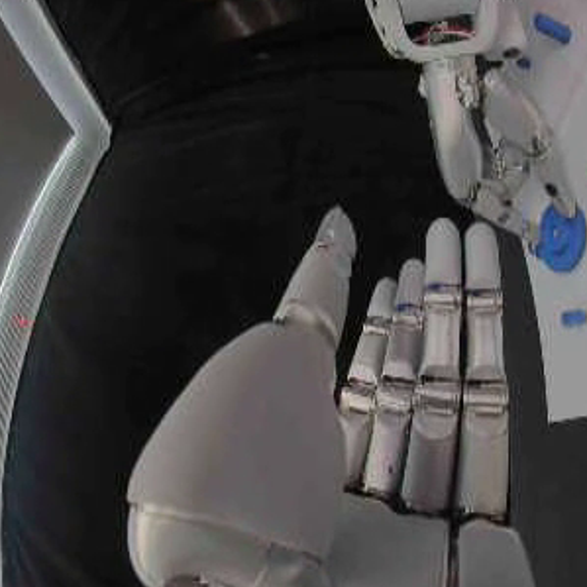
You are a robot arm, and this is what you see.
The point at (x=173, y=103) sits 1.215 m from the camera.
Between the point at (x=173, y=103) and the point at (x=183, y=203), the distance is 0.683 m.
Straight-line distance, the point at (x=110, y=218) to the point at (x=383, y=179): 1.080 m.
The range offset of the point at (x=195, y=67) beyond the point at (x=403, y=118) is 0.264 m.
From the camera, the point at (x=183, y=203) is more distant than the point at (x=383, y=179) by 0.145 m.
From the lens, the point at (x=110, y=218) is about 0.999 m away.
